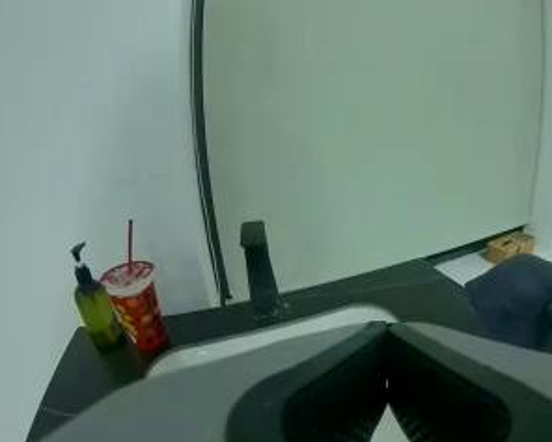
In the actual world, the spot at pixel (541, 62) is how far from the spot at pixel (394, 56) (inches)? Round it. Reply in plain English.
I get 35in.
Quick one: depth of the spot at pixel (547, 196) (inches)? Round it. Reply in plain English.
Its depth is about 37in.
Checking: how far is the spot at pixel (459, 25) from my camera right now (inches)? Round it. Reply in plain English.
Looks like 28in.
Find the depth of the spot at pixel (496, 151). Report lengths in inches. Round it. Reply in plain English.
36in, roughly.
Distance of the cloth at (521, 299) from camera < 14in?
yes
